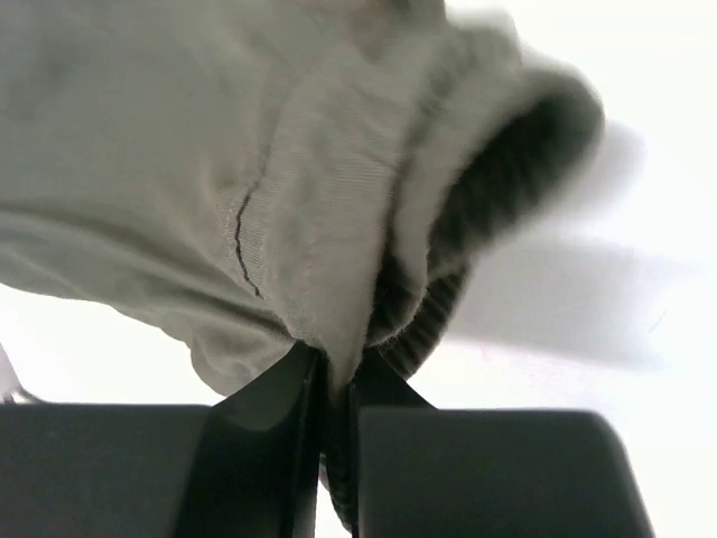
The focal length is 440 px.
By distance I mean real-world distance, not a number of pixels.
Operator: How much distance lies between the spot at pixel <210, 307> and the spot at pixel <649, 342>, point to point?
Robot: 0.216 metres.
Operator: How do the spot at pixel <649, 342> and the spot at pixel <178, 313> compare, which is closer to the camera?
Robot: The spot at pixel <649, 342>.
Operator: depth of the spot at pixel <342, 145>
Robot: 0.153 metres.
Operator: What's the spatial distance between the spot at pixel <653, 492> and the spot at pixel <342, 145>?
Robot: 0.220 metres.
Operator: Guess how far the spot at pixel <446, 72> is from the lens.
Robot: 0.147 metres.
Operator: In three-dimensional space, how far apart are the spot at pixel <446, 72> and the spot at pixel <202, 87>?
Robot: 0.135 metres.
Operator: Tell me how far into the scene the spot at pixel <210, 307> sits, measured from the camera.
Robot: 0.244 metres.
